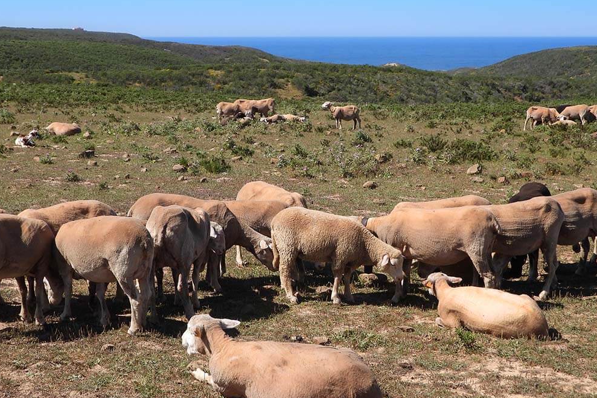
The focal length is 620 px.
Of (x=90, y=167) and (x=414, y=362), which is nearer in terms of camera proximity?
(x=414, y=362)

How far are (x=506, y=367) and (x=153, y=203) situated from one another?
6914mm

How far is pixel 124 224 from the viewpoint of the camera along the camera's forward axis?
29.1ft

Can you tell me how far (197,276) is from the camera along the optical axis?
33.8ft

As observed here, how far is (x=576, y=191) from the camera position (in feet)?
38.7

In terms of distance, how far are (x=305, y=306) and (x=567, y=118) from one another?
26.9 metres

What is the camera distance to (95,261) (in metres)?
8.79

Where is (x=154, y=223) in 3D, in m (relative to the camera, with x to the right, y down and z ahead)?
(-2.25, 0.38, 9.70)

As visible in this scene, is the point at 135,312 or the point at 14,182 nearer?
the point at 135,312

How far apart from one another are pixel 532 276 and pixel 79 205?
8.40 m

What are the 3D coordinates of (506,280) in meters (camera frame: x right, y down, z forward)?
(4.05, 1.59, 12.04)

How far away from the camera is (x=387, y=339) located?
8893 mm

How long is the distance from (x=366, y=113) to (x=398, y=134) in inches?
322

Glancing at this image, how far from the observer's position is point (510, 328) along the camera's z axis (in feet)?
28.4

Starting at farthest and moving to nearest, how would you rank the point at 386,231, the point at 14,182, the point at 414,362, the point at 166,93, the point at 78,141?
the point at 166,93
the point at 78,141
the point at 14,182
the point at 386,231
the point at 414,362

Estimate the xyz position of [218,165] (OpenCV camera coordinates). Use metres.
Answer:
(-2.76, -1.15, 21.53)

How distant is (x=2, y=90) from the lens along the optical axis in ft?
144

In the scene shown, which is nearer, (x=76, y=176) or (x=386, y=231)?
(x=386, y=231)

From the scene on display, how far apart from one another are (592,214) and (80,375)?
931 cm

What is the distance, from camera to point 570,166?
2165 cm

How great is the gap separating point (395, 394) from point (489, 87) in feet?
192

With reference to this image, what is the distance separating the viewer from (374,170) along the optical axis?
2151cm

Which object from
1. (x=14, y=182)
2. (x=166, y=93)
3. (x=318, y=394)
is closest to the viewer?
(x=318, y=394)
